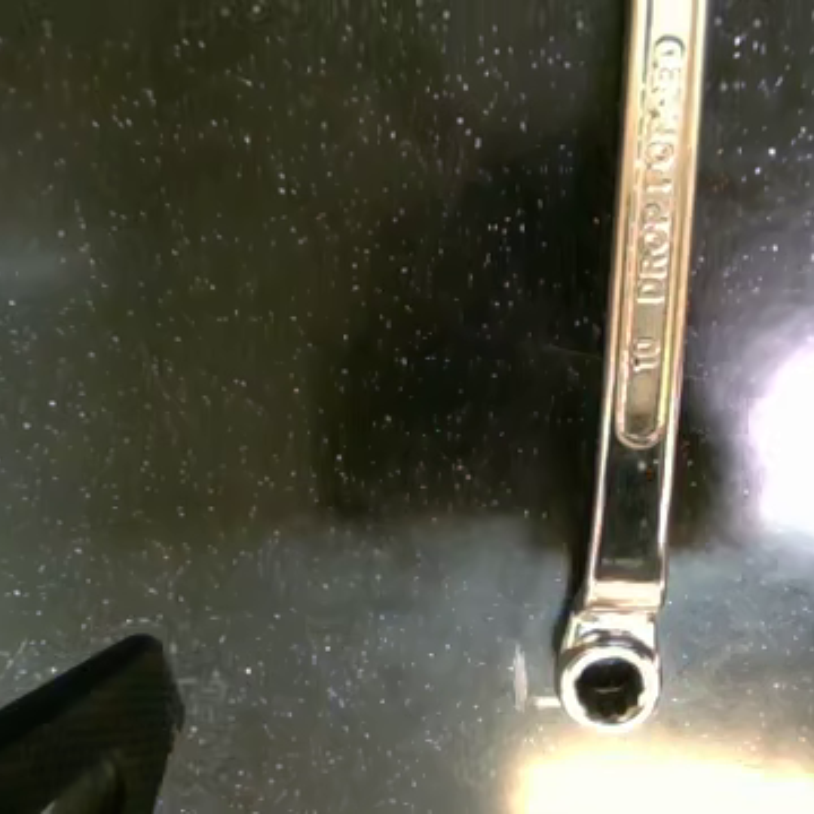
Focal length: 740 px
Prompt: How far left or right should I steer the arm to line up with the silver wrench?
Response: 1.5 centimetres to the right

Prompt: Give me the depth of the silver wrench.
Response: 12.6 centimetres

